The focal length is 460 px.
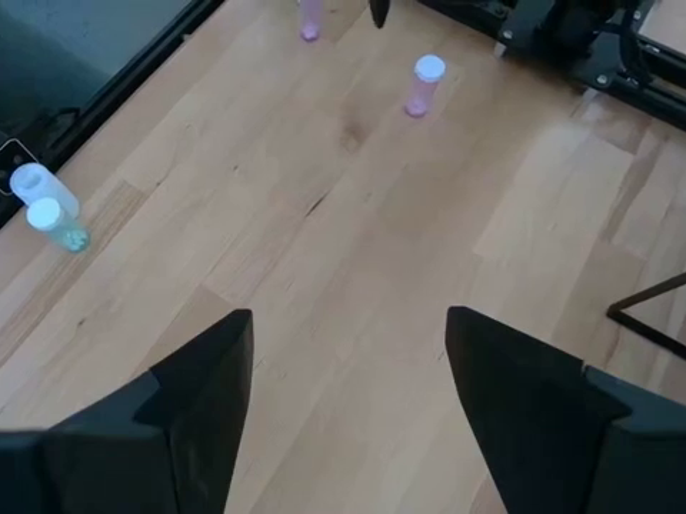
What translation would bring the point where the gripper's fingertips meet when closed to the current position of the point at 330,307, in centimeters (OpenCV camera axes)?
(-1.5, 2.7, 29.9)

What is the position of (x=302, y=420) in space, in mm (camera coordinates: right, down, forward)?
(-34, 133, 373)

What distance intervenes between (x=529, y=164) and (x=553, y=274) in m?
0.12

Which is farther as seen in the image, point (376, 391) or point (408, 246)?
point (408, 246)

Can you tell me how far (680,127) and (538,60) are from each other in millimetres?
168

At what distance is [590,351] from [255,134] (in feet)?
1.23

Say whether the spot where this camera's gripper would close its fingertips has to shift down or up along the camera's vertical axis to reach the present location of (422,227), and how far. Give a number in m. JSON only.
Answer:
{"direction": "up", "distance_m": 0.046}

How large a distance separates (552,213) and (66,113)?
0.49 meters

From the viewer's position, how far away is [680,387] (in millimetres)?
409

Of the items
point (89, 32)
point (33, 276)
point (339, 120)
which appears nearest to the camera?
point (33, 276)

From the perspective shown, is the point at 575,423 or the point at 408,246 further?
the point at 408,246

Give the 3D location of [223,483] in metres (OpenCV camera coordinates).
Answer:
(-0.021, 0.040, 0.081)

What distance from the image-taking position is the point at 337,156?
46.5cm

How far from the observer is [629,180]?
1.579 ft

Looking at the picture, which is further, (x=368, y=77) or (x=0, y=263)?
(x=368, y=77)

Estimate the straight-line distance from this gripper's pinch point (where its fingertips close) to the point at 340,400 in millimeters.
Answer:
290

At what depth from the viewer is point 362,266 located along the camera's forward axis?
0.43 metres

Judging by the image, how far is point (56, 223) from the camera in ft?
1.17

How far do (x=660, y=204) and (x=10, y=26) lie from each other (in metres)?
1.09

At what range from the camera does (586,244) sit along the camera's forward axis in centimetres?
45.2

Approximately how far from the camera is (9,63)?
81.3cm

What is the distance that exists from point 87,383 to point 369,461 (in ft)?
0.79

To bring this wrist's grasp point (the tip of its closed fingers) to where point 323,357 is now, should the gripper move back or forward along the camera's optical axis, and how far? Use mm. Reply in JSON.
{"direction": "forward", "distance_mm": 283}

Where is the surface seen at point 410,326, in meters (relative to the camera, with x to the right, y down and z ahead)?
(0.059, 0.061, 0.409)

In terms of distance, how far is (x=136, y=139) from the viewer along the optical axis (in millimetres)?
455

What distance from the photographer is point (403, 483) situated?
363 millimetres

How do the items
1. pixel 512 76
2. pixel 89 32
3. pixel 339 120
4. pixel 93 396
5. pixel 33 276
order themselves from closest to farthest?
pixel 93 396 → pixel 33 276 → pixel 339 120 → pixel 512 76 → pixel 89 32
